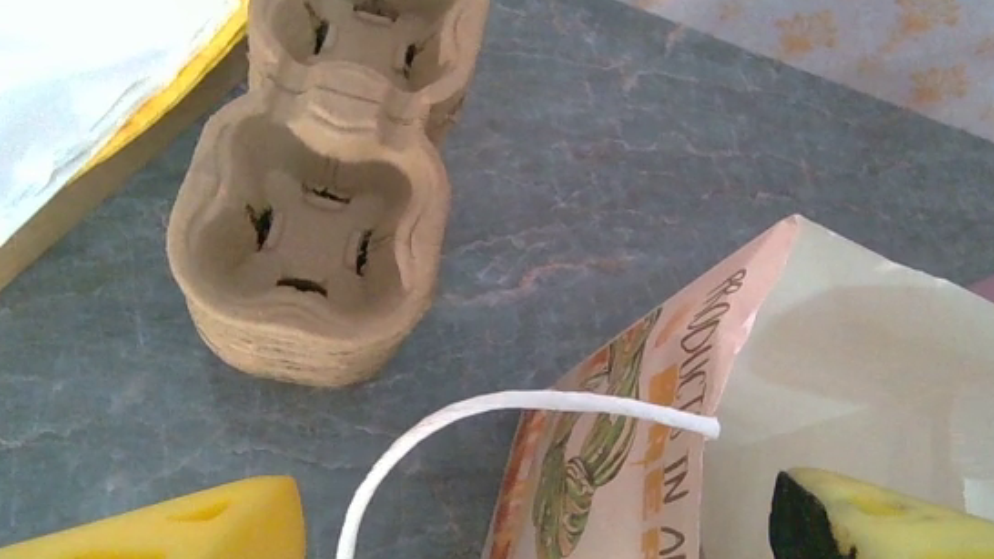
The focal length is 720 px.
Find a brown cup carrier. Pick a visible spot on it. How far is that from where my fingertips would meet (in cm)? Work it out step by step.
Where the fingertips would meet: pixel (533, 509), depth ≈ 9.4 cm
Brown cup carrier: pixel (304, 237), depth ≈ 32.8 cm
Forward = object depth - fingertip depth = 32.8 - 9.4 = 23.4 cm
Right of the fingertips ≈ -10.2 cm
Down from the fingertips ≈ -3.8 cm
Straight-line distance = sqrt(forward^2 + right^2 + down^2) = sqrt(23.4^2 + (-10.2)^2 + (-3.8)^2) = 25.8 cm
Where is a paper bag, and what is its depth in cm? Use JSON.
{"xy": [834, 359], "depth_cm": 26.5}
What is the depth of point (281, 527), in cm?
8.9
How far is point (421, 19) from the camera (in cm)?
37.5
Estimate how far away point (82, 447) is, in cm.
35.7
